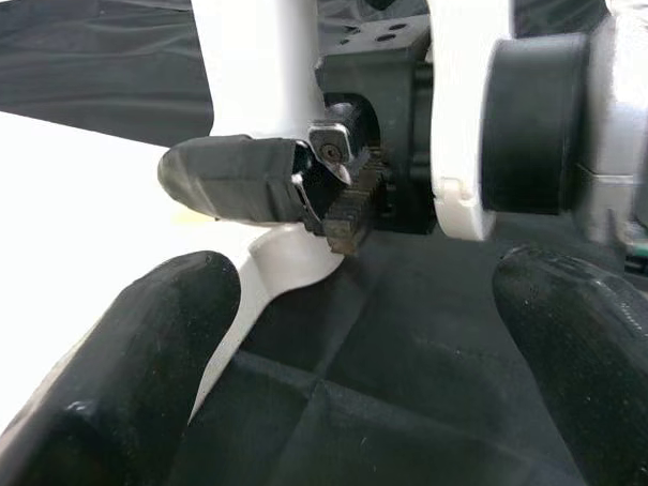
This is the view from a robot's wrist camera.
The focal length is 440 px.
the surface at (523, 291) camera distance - 0.09 m
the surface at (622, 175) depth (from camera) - 0.08 m
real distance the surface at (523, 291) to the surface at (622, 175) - 0.03 m
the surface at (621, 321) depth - 0.06 m
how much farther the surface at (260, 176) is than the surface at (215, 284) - 0.03 m
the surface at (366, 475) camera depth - 0.12 m
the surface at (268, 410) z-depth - 0.13 m
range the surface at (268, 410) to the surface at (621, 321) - 0.10 m
